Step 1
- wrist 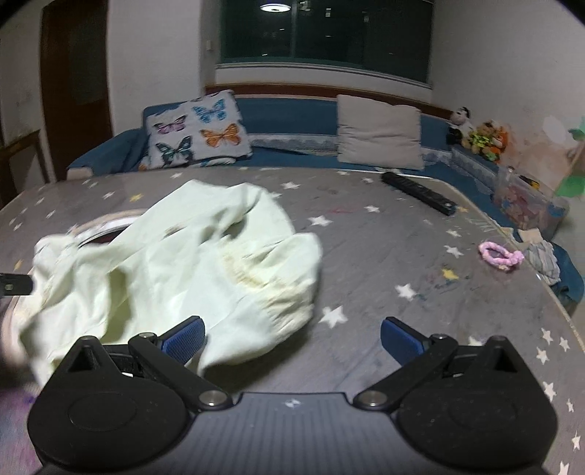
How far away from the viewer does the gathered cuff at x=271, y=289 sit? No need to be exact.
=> 18 cm
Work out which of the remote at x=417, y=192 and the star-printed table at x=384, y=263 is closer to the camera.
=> the star-printed table
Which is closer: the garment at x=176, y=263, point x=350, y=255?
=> the garment at x=176, y=263
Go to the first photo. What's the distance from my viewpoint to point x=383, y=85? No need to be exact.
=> 208 cm
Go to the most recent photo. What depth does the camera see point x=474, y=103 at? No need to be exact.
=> 152 cm
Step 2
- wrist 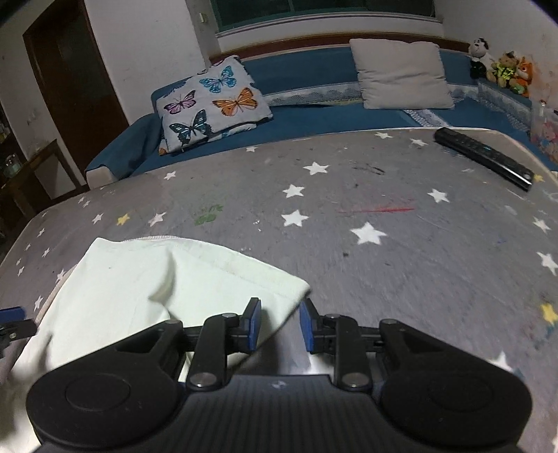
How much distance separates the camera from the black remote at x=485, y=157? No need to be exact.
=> 24 cm
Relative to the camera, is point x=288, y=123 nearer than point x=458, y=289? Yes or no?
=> no
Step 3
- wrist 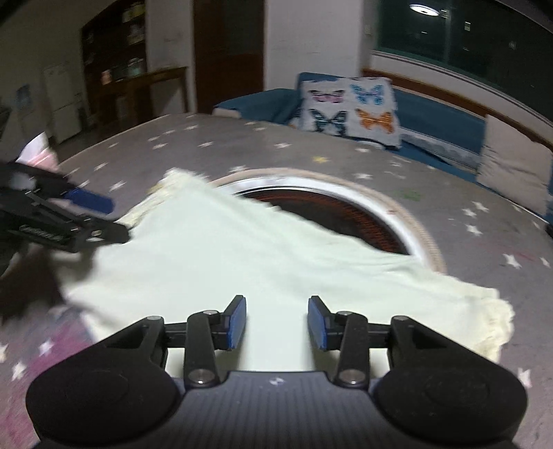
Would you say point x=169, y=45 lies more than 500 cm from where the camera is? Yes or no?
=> no
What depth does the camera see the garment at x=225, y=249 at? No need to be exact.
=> 23 cm
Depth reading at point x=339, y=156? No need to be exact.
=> 40 cm
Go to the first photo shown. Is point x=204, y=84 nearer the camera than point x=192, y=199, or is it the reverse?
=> point x=192, y=199
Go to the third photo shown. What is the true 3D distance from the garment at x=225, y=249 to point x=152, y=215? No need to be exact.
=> 9 cm
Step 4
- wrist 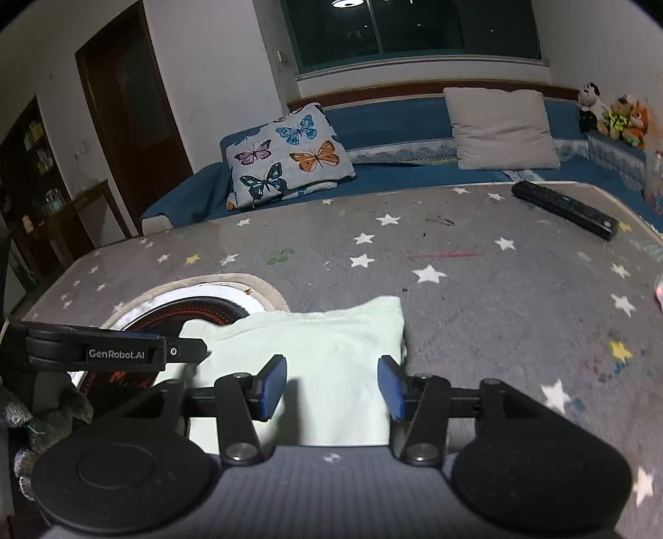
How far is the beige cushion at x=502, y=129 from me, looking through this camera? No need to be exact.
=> 125 cm
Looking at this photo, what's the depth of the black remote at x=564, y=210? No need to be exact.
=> 29 cm
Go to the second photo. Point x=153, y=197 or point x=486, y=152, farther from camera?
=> point x=153, y=197
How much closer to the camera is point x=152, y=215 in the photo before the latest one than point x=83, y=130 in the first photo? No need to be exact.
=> 142 cm
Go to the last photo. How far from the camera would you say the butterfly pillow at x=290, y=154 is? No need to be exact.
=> 144 cm
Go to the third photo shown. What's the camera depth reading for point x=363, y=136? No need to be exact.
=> 132 cm
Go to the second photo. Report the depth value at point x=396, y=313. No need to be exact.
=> 16 cm
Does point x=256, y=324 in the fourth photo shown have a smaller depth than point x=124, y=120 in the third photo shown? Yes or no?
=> yes
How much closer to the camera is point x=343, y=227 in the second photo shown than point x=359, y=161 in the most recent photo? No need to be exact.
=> 138 cm
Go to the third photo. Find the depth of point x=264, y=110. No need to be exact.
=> 146 cm
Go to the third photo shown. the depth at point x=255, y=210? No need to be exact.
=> 27 cm
